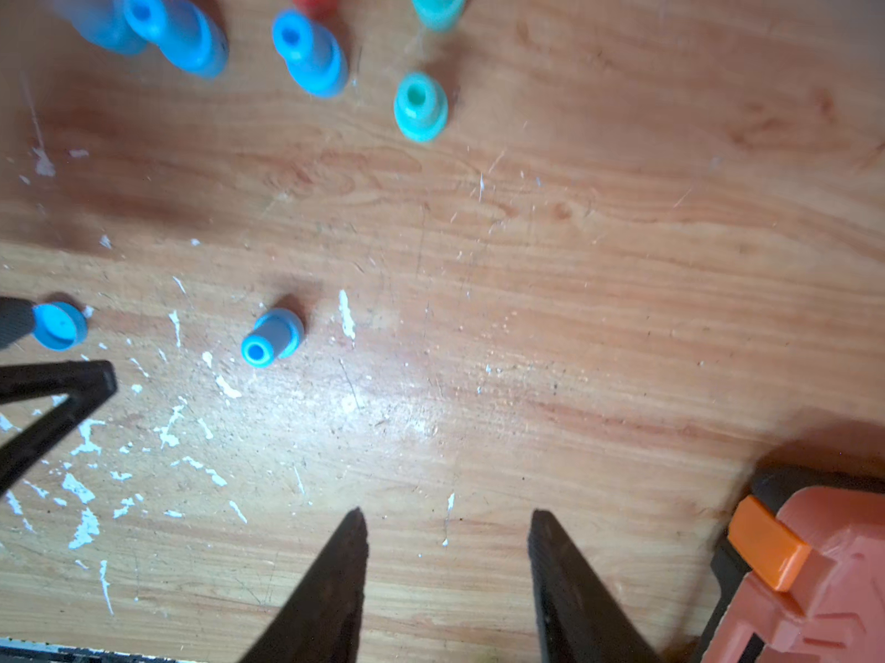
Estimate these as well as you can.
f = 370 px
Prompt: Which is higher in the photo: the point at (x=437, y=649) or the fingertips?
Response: The fingertips are higher in the photo.

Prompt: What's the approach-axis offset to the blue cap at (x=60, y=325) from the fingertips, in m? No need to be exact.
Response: 0.13 m along the approach axis.

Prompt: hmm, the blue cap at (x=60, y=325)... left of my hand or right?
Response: Left!

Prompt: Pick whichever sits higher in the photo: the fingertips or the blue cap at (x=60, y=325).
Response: In the photo, the blue cap at (x=60, y=325) appears higher than the fingertips.

